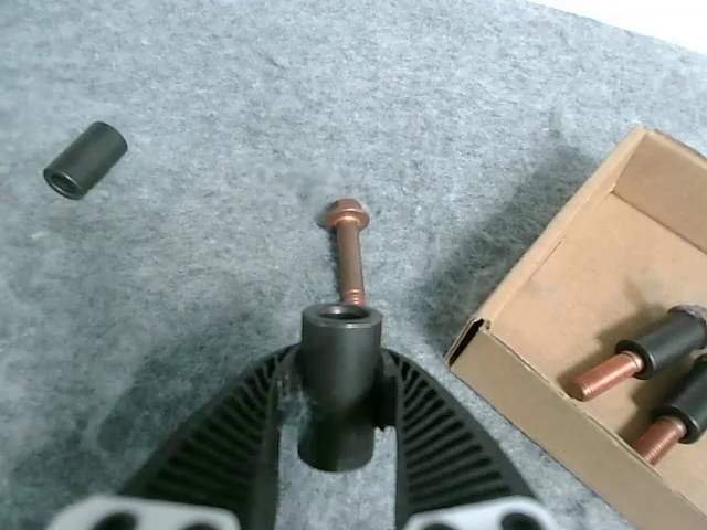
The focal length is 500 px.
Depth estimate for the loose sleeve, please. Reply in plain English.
Looks like 208 millimeters.

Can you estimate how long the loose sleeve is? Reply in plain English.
I'd guess 37 millimeters.

